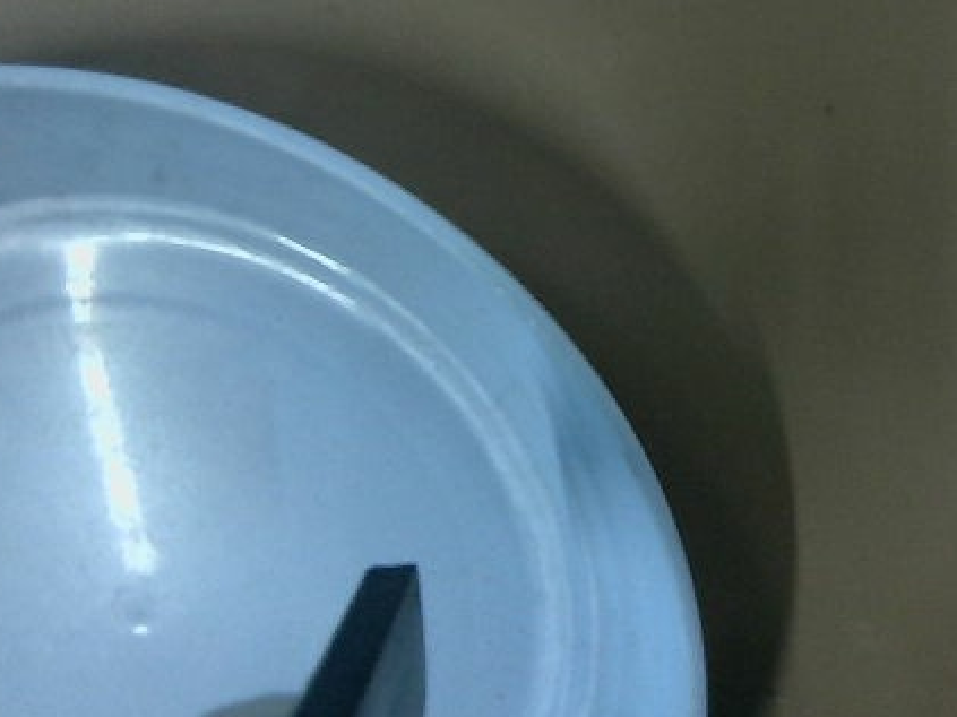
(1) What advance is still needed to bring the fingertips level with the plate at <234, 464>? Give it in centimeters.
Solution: 2.0
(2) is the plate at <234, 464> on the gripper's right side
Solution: no
